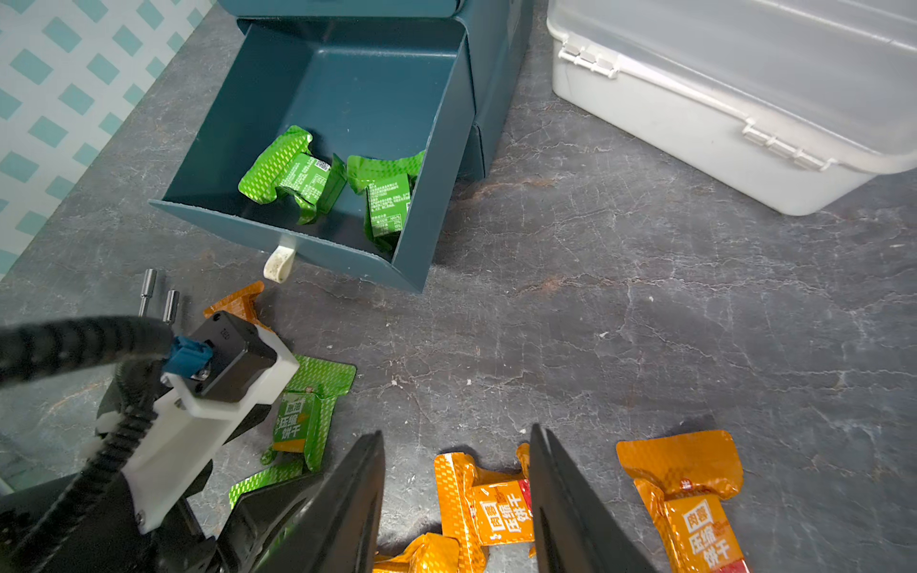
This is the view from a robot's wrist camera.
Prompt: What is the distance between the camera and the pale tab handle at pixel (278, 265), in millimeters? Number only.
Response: 212

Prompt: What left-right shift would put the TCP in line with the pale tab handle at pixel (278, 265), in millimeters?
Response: left: 115

